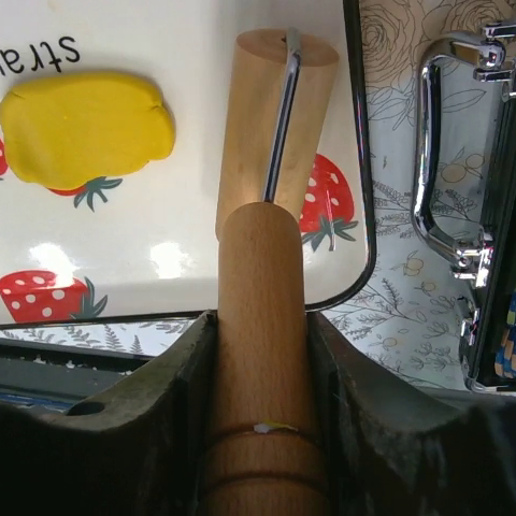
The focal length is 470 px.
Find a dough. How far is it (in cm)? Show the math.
Pixel: (85, 128)
Endpoints: (77, 72), (97, 178)
Apparent size = √((97 - 77)² + (178 - 72)²) = 108 px
Physical size ≈ 5.4 cm
Distance from the camera = focal length · physical size / apparent size = 470 · 5.4 / 108 = 23.5 cm
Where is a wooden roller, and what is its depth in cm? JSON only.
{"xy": [276, 129], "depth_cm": 16.5}
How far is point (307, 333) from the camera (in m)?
0.13
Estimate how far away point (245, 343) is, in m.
0.12
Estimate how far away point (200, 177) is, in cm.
24.5
